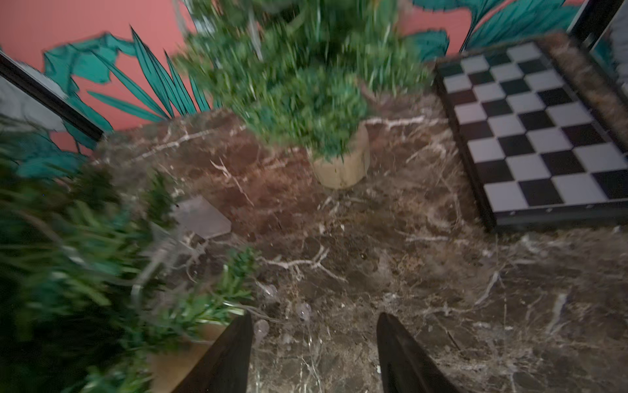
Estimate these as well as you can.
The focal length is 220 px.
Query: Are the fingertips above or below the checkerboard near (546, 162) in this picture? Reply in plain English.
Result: The fingertips appear below the checkerboard near (546, 162) in the picture.
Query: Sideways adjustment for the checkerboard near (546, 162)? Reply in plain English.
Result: Measured left/right from the fingertips, the checkerboard near (546, 162) sits 26.5 cm to the right.
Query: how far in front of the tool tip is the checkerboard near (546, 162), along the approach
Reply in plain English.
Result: Ignoring sideways offset, the checkerboard near (546, 162) is ahead of the fingertips along the gripper's axis by 18.1 cm.
